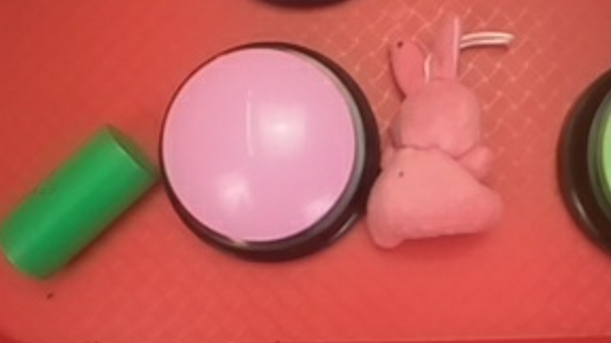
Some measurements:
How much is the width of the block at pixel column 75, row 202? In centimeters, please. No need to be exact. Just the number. 3
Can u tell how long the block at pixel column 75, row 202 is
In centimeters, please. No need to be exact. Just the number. 6
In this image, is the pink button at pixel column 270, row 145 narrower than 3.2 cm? No
